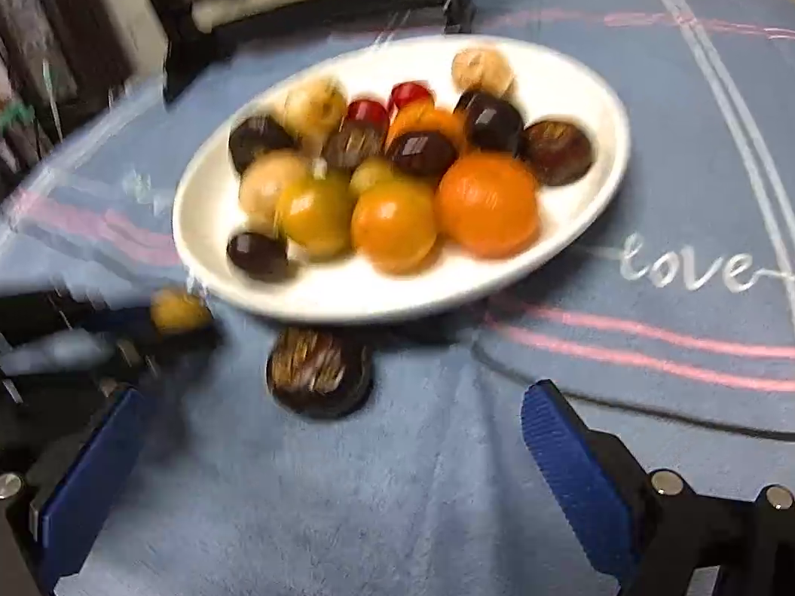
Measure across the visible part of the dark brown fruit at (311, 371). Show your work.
Actual size ≈ 4.2 cm
Opposite edges: (267, 360), (372, 388)
Size in the image = √((372 − 267)² + (388 − 360)²) = 109 px
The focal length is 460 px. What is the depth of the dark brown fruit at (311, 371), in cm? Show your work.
Distance = focal length × actual size ÷ size in the image = 460 × 4.2 ÷ 109 = 17.7 cm
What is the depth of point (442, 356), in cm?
17.6
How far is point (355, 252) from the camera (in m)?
0.225
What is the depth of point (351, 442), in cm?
16.4
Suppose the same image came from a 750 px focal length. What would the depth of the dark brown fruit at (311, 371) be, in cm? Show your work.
Distance = focal length × actual size ÷ size in the image = 750 × 4.2 ÷ 109 = 28.9 cm
